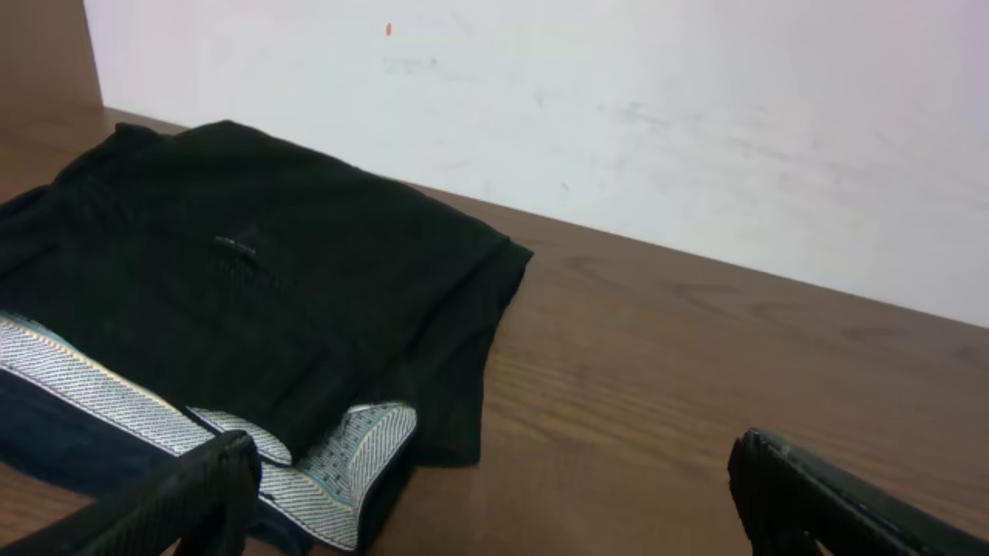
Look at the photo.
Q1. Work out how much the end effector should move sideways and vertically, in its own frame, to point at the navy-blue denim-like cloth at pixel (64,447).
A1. 20.3 cm to the left, then 10.0 cm down.

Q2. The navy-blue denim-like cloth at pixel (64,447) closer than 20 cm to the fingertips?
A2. Nope.

